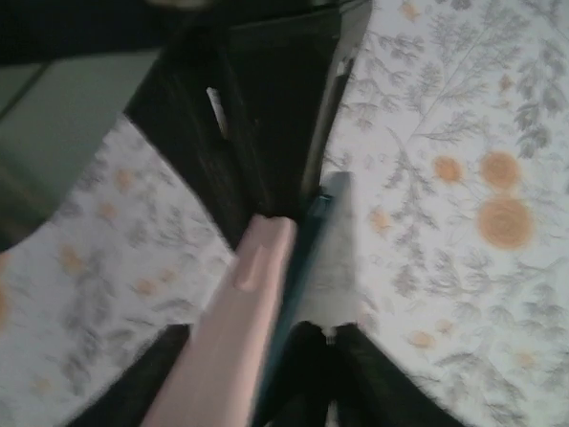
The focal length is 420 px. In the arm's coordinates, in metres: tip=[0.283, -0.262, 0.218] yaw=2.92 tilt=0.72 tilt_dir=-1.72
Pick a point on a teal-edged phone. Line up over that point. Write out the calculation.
Teal-edged phone: pixel (308, 255)
Going straight down, the gripper lands at: (280, 325)
Gap right in the image ≈ 0.012 m
Gap up in the image ≈ 0.022 m
Image right, in the arm's axes = (cos(yaw), sin(yaw)) = (cos(2.92), sin(2.92)) = (-0.976, 0.220)
Image up, in the arm's axes = (-sin(yaw), cos(yaw)) = (-0.220, -0.976)
Move = gap right * image right + gap up * image up = 0.012 * (-0.976, 0.220) + 0.022 * (-0.220, -0.976) = (-0.017, -0.019) m
Target = tip + move = (0.283, -0.262) + (-0.017, -0.019) = (0.266, -0.281) m
Distance to move = sqrt((-0.017)^2 + (-0.019)^2) = 0.025 m
Lined up to begin with (within 0.02 m)? 0.025 >= 0.02, so no
